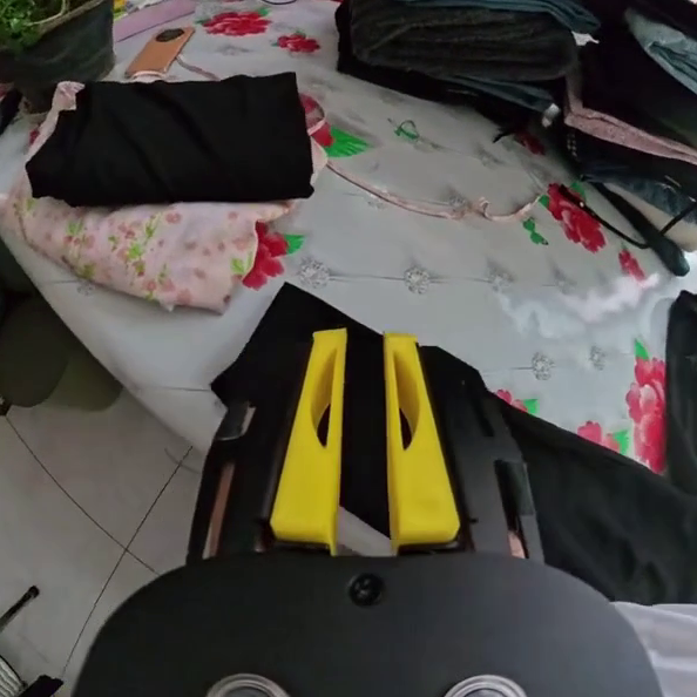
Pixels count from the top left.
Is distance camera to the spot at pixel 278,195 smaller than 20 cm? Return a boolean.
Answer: False
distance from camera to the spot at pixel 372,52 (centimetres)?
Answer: Roughly 48.8 cm.
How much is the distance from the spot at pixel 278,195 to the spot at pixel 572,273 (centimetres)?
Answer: Roughly 53.9 cm.
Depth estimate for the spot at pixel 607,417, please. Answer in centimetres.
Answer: Roughly 46.6 cm.
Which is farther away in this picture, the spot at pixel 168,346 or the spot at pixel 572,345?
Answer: The spot at pixel 572,345.
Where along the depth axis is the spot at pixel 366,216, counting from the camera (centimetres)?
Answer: Roughly 46.8 cm.
